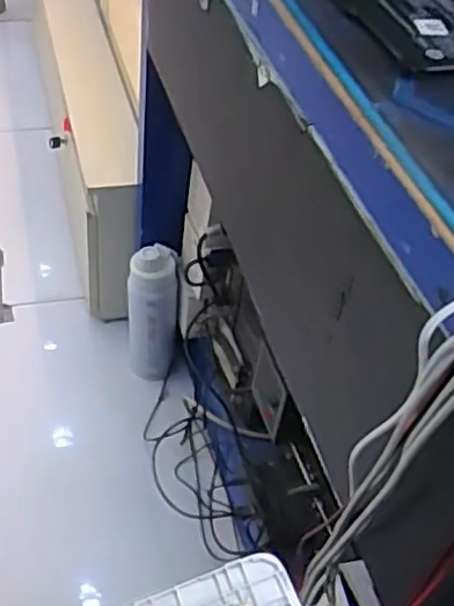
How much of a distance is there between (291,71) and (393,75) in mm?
89

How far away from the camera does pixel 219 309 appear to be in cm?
104.9

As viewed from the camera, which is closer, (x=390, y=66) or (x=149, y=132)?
(x=390, y=66)

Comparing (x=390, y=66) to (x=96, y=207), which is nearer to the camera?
(x=390, y=66)

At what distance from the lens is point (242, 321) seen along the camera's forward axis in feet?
3.306

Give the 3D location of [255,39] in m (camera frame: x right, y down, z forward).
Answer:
(0.020, -0.192, 0.531)

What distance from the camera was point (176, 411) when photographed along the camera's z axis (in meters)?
1.227

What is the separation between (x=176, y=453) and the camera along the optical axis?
1132mm

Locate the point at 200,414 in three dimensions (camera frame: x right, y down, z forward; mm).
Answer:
(-41, 170, 1074)

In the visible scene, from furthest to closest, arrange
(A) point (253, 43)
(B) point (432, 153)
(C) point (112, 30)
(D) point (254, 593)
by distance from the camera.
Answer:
(C) point (112, 30)
(A) point (253, 43)
(B) point (432, 153)
(D) point (254, 593)

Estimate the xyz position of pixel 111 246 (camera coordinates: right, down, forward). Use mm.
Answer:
(-203, -99, 1234)

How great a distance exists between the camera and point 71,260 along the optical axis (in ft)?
7.302

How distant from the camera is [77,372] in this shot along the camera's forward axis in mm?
1381

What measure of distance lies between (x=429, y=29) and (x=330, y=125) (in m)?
0.087

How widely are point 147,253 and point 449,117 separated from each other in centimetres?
73.9

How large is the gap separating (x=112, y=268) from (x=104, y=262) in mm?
21

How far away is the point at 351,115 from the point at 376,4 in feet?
0.394

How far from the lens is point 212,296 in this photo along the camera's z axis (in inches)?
41.73

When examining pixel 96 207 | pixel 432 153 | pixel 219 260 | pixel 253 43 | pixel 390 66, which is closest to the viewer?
pixel 432 153

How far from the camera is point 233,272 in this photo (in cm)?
101.4

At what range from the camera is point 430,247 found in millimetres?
343

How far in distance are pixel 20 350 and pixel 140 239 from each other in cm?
38.1
